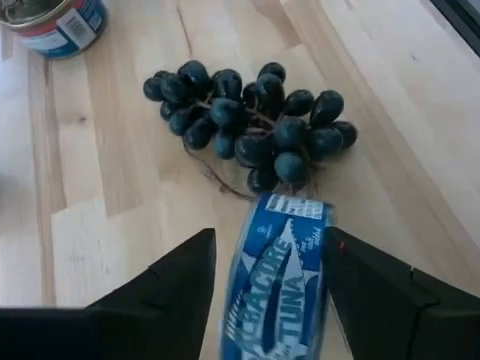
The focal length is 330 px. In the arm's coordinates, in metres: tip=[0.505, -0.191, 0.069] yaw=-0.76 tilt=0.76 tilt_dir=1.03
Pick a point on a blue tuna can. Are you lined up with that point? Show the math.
Blue tuna can: pixel (277, 269)
Where the gripper would land if it went straight down: (274, 241)
Gap right in the image ≈ 0.001 m
Gap up in the image ≈ -0.010 m
Image right, in the arm's axes = (cos(yaw), sin(yaw)) = (cos(-0.76), sin(-0.76)) = (0.725, -0.689)
Image up, in the arm's axes = (-sin(yaw), cos(yaw)) = (0.689, 0.725)
Move = gap right * image right + gap up * image up = 0.001 * (0.725, -0.689) + (-0.010) * (0.689, 0.725) = (-0.006, -0.008) m
New position = tip + move = (0.505, -0.191) + (-0.006, -0.008) = (0.499, -0.199) m
Length of the move = sqrt((-0.006)^2 + (-0.008)^2) = 0.010 m
Lined up (within 0.02 m)? 0.010 < 0.02, so yes
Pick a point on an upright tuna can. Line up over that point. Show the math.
Upright tuna can: pixel (51, 18)
Where the gripper would land if it went straight down: (274, 241)
Gap right in the image ≈ -0.180 m
Gap up in the image ≈ 0.201 m
Image right, in the arm's axes = (cos(yaw), sin(yaw)) = (cos(-0.76), sin(-0.76)) = (0.725, -0.689)
Image up, in the arm's axes = (-sin(yaw), cos(yaw)) = (0.689, 0.725)
Move = gap right * image right + gap up * image up = -0.180 * (0.725, -0.689) + 0.201 * (0.689, 0.725) = (0.008, 0.270) m
New position = tip + move = (0.505, -0.191) + (0.008, 0.270) = (0.513, 0.079) m
Length of the move = sqrt(0.008^2 + 0.270^2) = 0.270 m
Lined up to begin with (within 0.02 m)? 0.270 >= 0.02, so no
